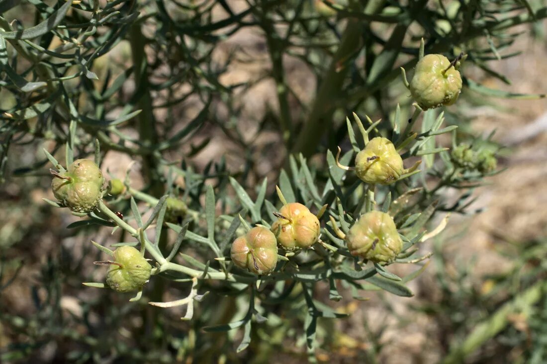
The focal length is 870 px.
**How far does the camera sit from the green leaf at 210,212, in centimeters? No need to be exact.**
Roughly 18 cm from the viewpoint.

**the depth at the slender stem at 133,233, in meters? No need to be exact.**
Maybe 0.16 m.

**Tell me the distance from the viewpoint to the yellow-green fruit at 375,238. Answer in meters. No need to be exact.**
Close to 0.15 m.

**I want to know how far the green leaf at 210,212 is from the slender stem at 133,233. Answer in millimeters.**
roughly 20 mm

